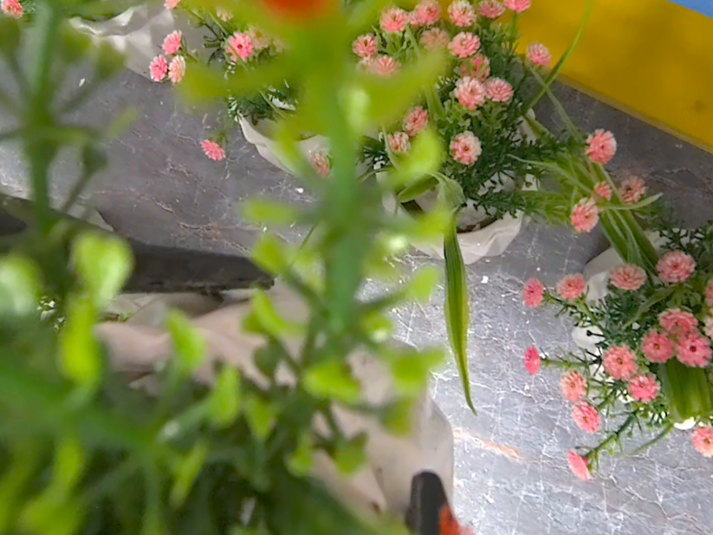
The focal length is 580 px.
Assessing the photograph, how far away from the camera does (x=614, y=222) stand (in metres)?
0.208

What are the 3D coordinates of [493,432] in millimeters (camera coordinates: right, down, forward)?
(81, 89, 358)

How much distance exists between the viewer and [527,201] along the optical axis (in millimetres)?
215

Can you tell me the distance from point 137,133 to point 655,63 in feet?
1.146

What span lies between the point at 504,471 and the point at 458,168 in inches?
8.20

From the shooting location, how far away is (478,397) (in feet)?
1.183

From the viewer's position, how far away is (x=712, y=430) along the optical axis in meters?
0.187

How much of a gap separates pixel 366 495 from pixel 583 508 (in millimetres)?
303

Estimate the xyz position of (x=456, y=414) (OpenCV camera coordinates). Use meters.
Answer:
(0.060, 0.080, 0.363)

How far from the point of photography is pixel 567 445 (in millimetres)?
348

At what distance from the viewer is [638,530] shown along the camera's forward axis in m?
0.339

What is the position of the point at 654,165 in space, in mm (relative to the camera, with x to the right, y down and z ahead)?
(177, -58, 342)

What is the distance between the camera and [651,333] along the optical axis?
197 millimetres

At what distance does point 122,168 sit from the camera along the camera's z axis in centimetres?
42.3

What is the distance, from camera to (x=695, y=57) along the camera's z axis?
0.328m
